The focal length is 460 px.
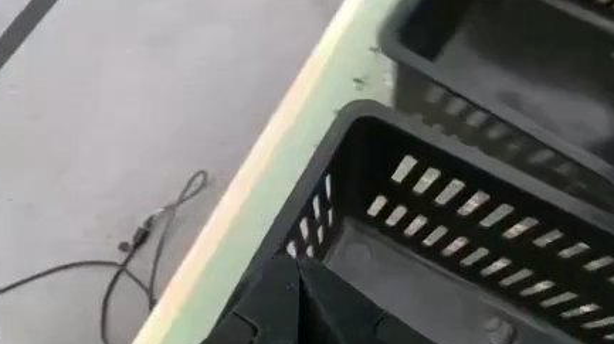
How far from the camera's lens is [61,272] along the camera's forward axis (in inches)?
42.48

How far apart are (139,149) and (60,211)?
264 millimetres

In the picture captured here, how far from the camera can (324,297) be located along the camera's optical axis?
81 millimetres

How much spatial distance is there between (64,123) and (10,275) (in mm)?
435

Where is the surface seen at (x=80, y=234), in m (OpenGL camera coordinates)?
(-0.584, -0.160, -1.114)

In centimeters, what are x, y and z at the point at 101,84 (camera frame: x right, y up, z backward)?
(-59.3, 25.4, -127.9)

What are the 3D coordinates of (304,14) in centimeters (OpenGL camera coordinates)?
(-1.4, 46.0, -138.5)

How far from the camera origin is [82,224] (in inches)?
44.29

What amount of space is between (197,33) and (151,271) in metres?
0.708

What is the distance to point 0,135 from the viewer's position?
1.209m

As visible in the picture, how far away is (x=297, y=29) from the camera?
1367 mm

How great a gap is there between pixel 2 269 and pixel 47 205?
7.68 inches

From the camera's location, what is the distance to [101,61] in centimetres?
130.8

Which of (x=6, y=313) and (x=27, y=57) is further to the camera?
(x=27, y=57)

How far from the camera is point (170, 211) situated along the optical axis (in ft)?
3.772

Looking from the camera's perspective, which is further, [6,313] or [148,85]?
[148,85]

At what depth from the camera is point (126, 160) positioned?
119.4 cm

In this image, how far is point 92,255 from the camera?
1097 millimetres

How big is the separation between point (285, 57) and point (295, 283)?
1.295 m

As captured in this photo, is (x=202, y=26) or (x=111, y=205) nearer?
(x=111, y=205)

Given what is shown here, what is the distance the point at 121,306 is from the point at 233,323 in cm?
112.2
